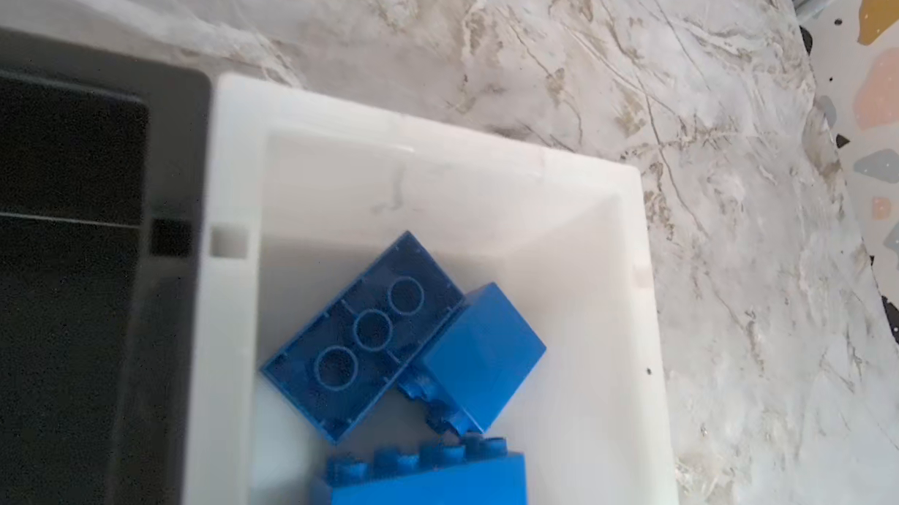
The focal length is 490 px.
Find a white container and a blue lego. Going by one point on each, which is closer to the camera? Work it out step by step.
White container: pixel (326, 175), depth ≈ 12.7 cm
Blue lego: pixel (346, 358), depth ≈ 15.7 cm
Depths: 12.7 < 15.7
Closer to the camera: white container
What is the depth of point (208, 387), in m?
0.09
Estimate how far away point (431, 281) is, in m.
0.18
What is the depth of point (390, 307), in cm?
16.7
